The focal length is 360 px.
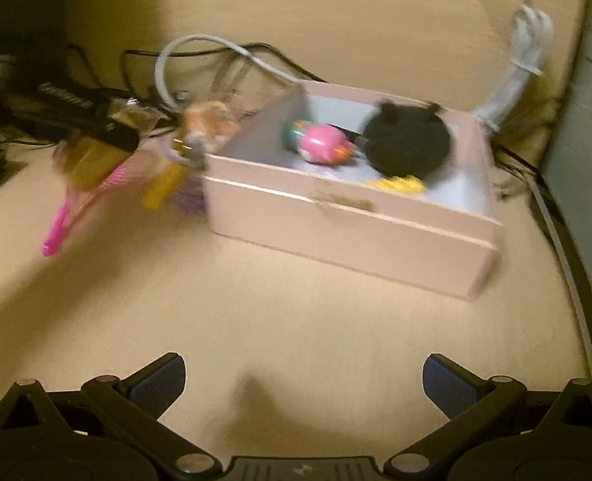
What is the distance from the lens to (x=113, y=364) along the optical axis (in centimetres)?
19.4

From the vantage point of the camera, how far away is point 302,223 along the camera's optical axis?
0.808 ft

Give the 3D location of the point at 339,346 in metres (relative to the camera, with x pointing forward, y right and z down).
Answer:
(0.209, 0.026, 0.062)

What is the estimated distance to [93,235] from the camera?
283mm

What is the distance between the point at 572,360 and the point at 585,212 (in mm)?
114

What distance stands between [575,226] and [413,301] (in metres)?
0.155

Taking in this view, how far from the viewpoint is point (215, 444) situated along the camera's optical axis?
0.162m

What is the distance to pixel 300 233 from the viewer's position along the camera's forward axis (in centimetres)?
25.3

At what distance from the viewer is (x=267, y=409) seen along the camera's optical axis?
7.02 inches

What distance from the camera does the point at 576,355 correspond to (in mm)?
197

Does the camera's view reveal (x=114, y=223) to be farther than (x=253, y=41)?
No

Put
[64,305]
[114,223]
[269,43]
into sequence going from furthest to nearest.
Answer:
[269,43]
[114,223]
[64,305]

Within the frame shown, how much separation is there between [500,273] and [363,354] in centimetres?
14.0

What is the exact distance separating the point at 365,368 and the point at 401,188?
18.3cm

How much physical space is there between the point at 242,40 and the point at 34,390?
0.448 m

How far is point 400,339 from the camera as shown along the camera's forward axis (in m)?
0.213

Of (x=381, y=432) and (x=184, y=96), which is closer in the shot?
(x=381, y=432)

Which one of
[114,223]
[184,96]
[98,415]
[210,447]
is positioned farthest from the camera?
[184,96]

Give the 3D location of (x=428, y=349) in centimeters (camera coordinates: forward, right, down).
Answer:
(20.7, 8.1, 6.6)

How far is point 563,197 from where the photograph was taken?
25.9cm

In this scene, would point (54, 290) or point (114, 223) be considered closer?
point (54, 290)

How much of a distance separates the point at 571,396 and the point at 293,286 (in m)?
0.194

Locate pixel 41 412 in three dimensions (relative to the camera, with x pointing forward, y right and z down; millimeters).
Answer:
(57, -54, 34)
